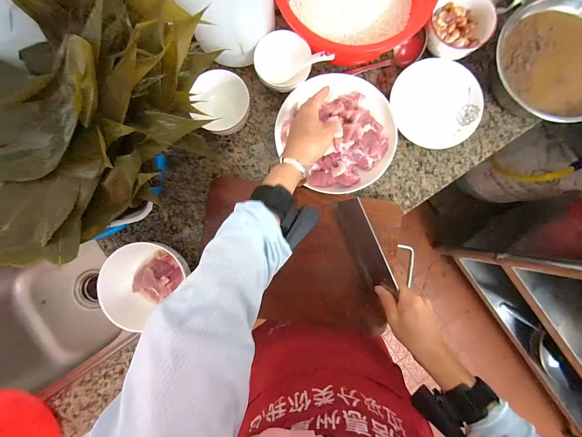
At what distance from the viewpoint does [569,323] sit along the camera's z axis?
765mm

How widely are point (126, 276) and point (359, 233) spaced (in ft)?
1.472

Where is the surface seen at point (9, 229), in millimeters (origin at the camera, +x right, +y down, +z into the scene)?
(-416, 16, 360)

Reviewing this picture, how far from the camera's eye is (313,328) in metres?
0.445

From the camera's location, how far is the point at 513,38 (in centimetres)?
44.9

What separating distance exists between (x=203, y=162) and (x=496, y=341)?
1816 millimetres

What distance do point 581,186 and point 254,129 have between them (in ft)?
3.240

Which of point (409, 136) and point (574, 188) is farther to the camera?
point (574, 188)

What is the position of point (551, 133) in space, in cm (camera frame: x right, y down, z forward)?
(79.0, -25.8, 74.4)

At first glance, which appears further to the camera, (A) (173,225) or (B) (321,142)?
(A) (173,225)

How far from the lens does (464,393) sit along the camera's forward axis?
310mm

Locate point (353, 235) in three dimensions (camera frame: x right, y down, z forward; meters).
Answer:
(0.119, 0.032, 0.469)

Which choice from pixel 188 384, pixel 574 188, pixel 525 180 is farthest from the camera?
pixel 525 180

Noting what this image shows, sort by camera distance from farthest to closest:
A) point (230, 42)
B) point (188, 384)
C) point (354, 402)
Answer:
point (230, 42) → point (354, 402) → point (188, 384)

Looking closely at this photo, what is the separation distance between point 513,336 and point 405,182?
3.535 feet

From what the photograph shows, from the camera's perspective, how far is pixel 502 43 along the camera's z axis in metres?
0.434

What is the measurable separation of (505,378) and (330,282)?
1650 mm

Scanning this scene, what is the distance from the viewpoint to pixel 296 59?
47.5 centimetres

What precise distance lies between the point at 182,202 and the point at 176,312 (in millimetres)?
333

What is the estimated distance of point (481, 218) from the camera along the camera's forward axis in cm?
112.7

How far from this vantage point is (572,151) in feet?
2.360

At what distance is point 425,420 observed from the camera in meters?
0.342
